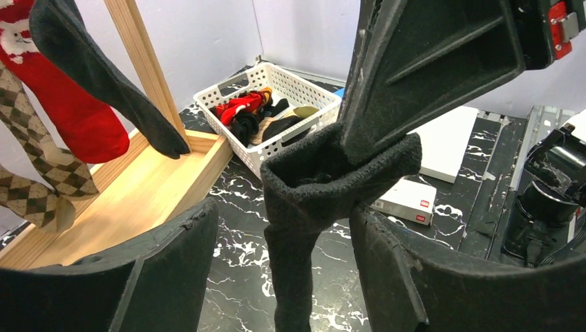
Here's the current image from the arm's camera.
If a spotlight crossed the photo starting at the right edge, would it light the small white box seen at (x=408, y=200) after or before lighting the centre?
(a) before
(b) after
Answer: (a) before
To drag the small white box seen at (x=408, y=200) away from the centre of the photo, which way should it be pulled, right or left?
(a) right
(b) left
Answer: (a) right
